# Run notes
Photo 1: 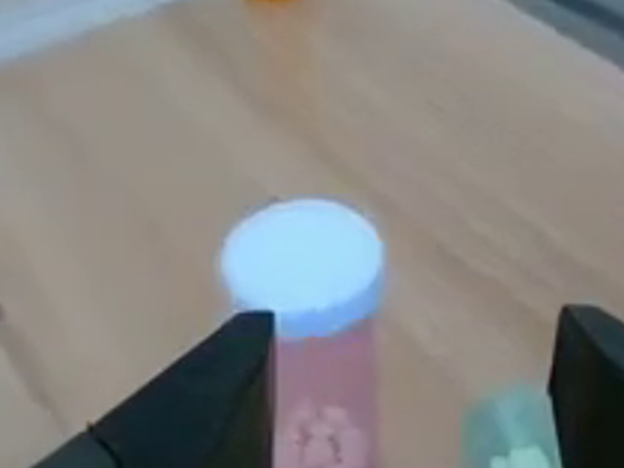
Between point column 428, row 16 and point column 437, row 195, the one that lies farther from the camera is point column 428, row 16.
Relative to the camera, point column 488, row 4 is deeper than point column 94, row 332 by 10.4 cm.
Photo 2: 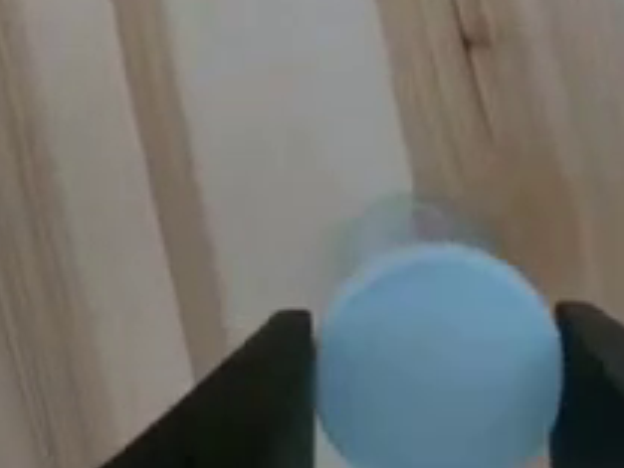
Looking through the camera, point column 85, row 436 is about 17.5 cm away.
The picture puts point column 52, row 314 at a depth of 17.1 cm.
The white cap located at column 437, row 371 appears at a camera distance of 9.5 cm.
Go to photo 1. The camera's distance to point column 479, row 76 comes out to 30.3 cm.
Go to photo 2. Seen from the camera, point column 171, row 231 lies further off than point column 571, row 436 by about 7.2 cm.
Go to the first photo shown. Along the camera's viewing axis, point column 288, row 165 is 27.5 cm out.
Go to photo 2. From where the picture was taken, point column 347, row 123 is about 15.6 cm away.
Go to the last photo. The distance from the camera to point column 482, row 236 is 15.6 cm.
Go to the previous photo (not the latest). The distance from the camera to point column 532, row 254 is 24.3 cm.
